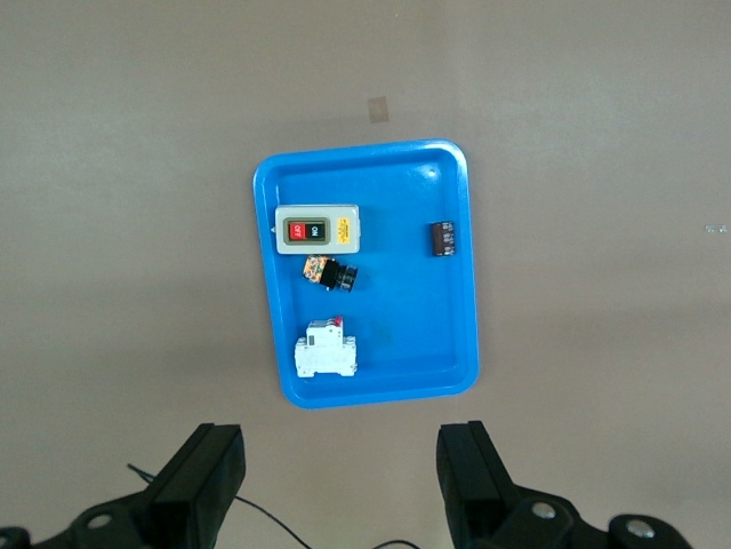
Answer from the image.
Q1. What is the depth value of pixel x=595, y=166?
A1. Around 57.1 centimetres

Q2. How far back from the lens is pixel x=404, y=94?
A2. Around 55.2 centimetres

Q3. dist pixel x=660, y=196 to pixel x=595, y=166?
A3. Around 9.8 centimetres

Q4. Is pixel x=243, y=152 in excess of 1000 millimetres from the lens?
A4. No

